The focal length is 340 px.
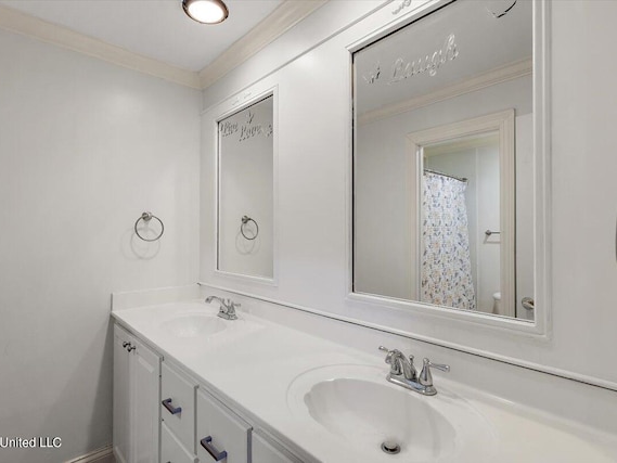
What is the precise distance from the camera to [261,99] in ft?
6.21

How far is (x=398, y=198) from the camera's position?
1290 millimetres

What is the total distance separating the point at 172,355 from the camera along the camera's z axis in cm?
130

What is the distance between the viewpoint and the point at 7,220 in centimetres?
174

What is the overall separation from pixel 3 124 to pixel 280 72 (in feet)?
4.72

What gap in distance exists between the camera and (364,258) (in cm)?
135

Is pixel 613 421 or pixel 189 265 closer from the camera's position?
pixel 613 421

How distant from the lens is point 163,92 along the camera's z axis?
2.28 meters

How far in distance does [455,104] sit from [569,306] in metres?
0.70

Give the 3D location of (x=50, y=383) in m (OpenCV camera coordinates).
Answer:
(-1.41, 0.83, 1.86)

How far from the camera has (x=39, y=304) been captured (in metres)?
1.83

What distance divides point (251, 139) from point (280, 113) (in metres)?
0.35

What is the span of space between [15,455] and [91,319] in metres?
0.73

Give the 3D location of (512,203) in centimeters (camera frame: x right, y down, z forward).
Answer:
(60, -8, 98)

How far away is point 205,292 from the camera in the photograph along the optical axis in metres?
2.37

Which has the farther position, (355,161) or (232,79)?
(232,79)

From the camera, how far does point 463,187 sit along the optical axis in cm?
112

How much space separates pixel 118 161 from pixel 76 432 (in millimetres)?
1592

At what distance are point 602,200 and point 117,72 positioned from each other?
2466mm

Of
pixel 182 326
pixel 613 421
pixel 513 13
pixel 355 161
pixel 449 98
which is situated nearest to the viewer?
pixel 613 421

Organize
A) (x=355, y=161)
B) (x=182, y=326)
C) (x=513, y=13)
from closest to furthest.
(x=513, y=13) < (x=355, y=161) < (x=182, y=326)

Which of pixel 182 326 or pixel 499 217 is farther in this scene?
pixel 182 326

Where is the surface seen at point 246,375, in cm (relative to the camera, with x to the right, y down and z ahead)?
(-20, 48, 111)
